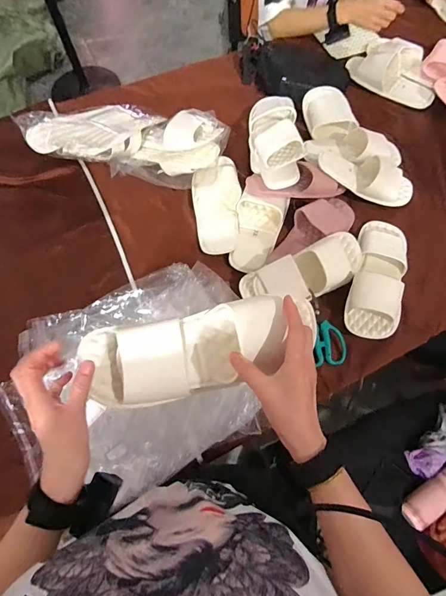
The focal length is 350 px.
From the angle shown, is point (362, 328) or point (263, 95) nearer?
point (362, 328)

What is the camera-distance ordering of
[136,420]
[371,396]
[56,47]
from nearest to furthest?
[136,420]
[371,396]
[56,47]

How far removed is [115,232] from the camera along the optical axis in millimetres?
811

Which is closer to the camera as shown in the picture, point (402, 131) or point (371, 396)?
point (402, 131)

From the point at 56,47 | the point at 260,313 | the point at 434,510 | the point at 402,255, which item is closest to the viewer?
the point at 260,313

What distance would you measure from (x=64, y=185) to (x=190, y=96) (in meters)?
0.445

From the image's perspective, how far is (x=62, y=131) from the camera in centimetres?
80.3

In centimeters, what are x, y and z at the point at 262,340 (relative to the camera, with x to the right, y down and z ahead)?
(4.6, 4.9, 40.9)

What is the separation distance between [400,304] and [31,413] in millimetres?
651

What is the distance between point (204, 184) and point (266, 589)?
0.737 m

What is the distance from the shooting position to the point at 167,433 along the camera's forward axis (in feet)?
2.031

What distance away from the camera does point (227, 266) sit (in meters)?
0.757

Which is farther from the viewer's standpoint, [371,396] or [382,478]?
[371,396]

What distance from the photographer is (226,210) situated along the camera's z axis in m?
0.802

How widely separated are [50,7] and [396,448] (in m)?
2.482

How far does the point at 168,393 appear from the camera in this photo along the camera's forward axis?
433 mm

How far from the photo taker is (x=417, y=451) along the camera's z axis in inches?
34.06

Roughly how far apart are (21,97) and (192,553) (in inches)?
74.41

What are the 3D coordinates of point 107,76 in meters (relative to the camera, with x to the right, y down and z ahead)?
(-0.729, -1.395, 2.212)

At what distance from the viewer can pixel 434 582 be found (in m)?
0.756

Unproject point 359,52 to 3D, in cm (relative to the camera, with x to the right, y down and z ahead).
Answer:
(39.6, -71.4, 101.8)

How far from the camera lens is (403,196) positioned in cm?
80.1

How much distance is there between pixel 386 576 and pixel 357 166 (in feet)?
2.512
